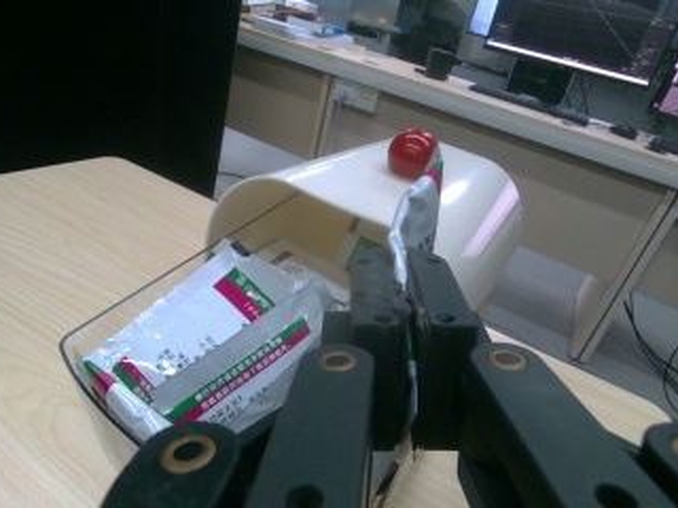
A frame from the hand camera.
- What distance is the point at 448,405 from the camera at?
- Roughly 7.9 centimetres.
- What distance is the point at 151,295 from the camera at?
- Roughly 19.6 centimetres.
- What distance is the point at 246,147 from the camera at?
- Roughly 258.9 centimetres.
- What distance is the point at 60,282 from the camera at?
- Roughly 42.5 centimetres.
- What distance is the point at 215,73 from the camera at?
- Roughly 134.6 centimetres.
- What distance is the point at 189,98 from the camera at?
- Roughly 133.0 centimetres.
